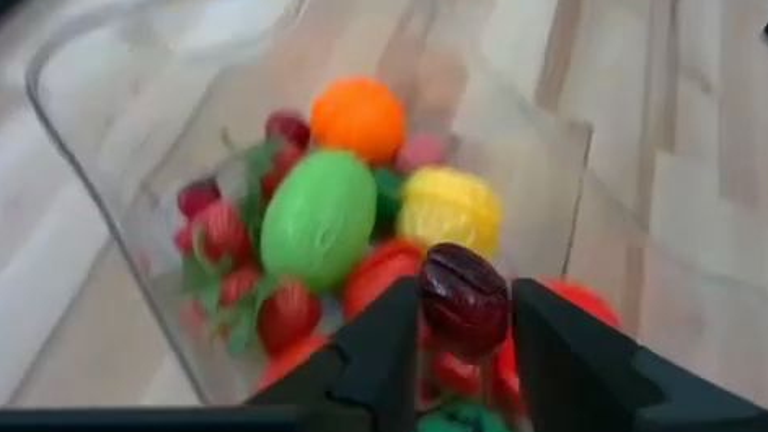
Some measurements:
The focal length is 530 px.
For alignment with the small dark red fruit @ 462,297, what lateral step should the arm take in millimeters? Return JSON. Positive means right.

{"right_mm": -1}

